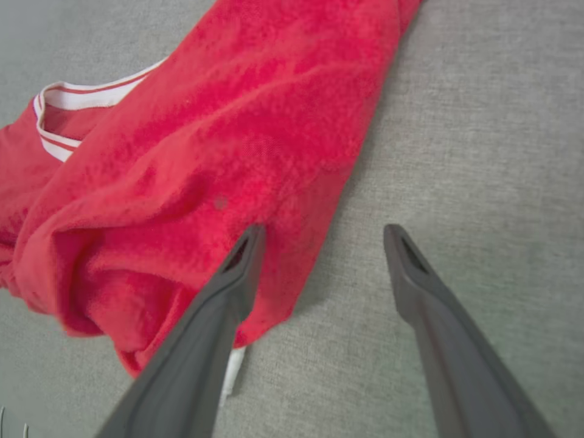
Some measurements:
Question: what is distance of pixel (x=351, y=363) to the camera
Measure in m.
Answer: 0.127m

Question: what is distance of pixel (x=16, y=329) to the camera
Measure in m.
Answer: 0.227m

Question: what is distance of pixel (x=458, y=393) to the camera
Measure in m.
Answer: 0.056m

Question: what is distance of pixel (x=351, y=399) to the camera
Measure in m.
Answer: 0.126m

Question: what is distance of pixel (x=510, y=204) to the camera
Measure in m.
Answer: 0.110m

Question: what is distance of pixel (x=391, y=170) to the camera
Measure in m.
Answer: 0.130m

